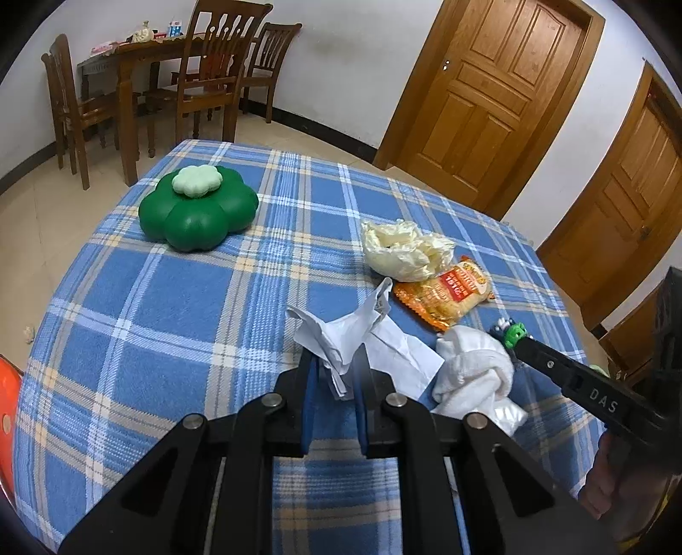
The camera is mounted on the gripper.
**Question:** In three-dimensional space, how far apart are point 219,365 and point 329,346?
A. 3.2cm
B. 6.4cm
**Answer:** B. 6.4cm

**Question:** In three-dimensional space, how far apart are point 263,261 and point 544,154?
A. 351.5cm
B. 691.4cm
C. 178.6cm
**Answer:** C. 178.6cm

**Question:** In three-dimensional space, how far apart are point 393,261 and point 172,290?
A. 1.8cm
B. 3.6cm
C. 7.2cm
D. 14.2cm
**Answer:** D. 14.2cm

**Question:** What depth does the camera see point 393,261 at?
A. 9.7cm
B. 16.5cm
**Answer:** B. 16.5cm

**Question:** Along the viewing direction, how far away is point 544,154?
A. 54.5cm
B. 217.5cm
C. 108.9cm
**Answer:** C. 108.9cm

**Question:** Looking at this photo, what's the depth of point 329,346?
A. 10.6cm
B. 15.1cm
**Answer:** A. 10.6cm

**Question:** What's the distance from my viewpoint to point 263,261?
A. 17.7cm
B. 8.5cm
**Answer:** A. 17.7cm

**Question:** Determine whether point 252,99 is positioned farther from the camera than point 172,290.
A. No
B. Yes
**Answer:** B. Yes

